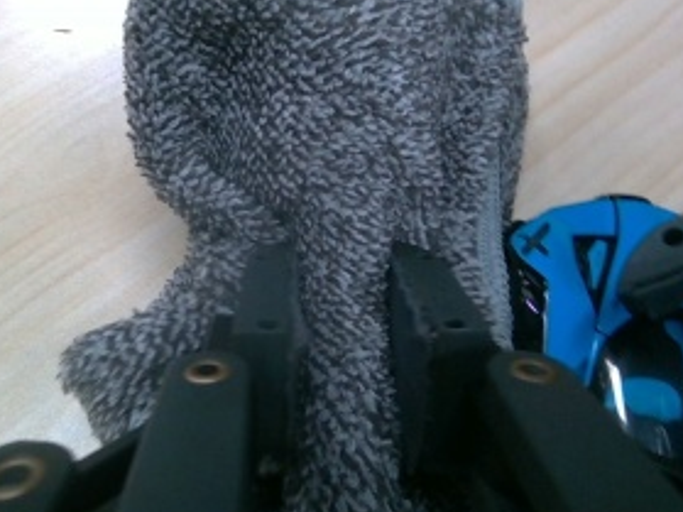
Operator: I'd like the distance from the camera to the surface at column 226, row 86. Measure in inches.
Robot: The depth is 3.7 in.
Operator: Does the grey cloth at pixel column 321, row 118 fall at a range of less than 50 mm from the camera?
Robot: No
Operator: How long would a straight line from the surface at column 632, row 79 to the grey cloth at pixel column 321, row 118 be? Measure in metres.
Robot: Somewhere around 0.120 m.
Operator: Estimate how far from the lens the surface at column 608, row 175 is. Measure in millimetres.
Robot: Close to 149 mm.
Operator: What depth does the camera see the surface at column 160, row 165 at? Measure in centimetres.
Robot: That's 9.2 cm.
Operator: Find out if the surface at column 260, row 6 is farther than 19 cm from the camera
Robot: No
